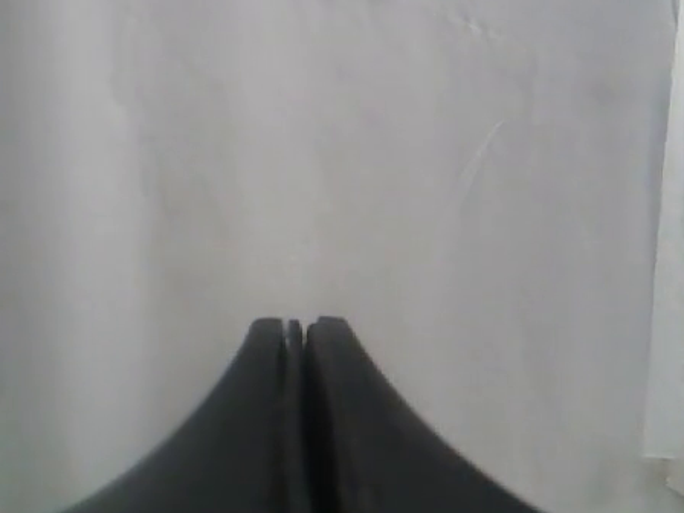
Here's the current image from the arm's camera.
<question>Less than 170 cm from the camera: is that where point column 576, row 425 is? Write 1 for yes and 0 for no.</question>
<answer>1</answer>
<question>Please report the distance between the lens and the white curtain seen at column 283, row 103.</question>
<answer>72.3 cm</answer>
